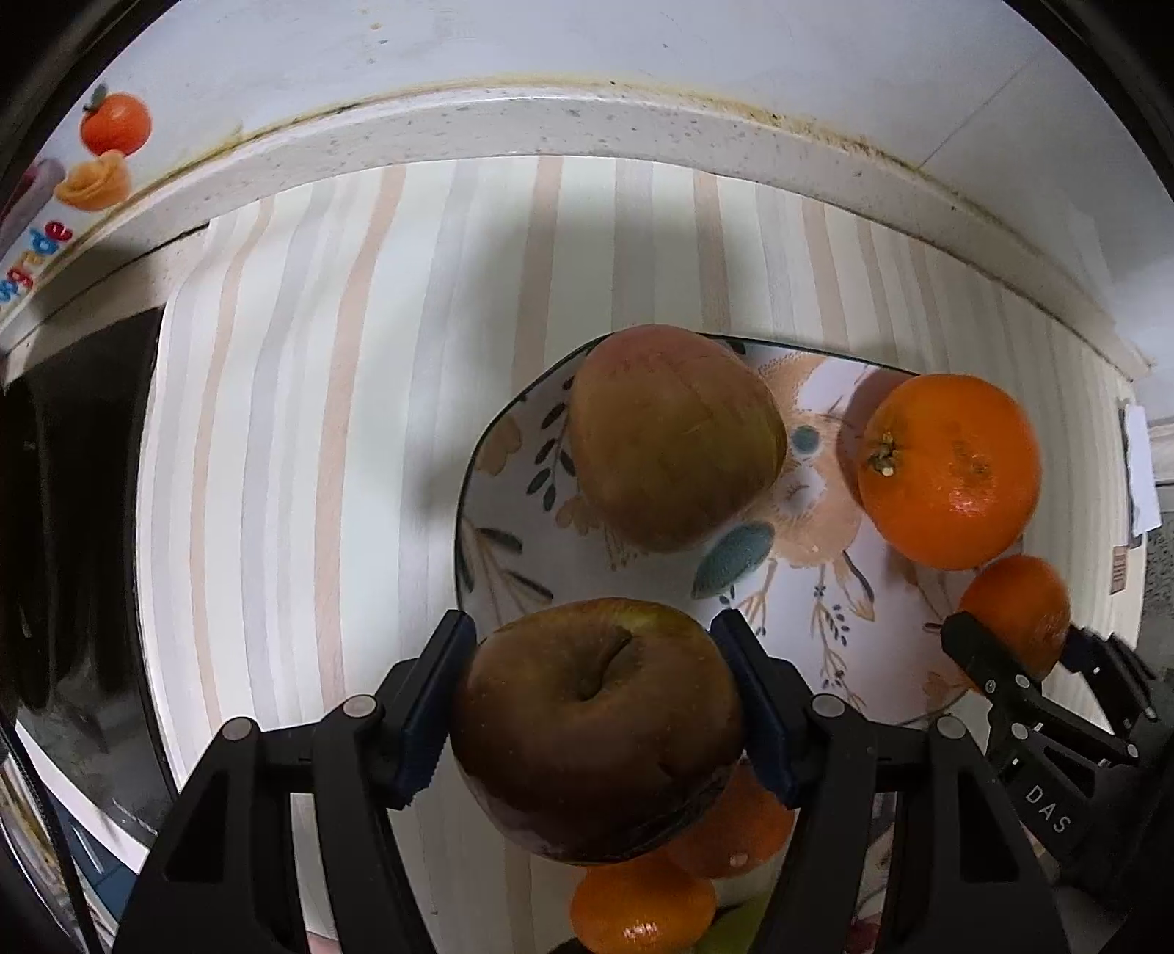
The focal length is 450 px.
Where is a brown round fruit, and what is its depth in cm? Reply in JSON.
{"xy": [679, 435], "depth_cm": 10.6}
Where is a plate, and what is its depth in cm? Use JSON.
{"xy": [829, 597], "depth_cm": 16.8}
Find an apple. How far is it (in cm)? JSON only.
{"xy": [596, 717], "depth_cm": 7.2}
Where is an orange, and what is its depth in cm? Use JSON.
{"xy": [947, 465], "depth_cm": 11.1}
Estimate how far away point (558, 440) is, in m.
0.157
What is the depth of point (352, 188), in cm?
17.1
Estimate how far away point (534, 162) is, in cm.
17.8
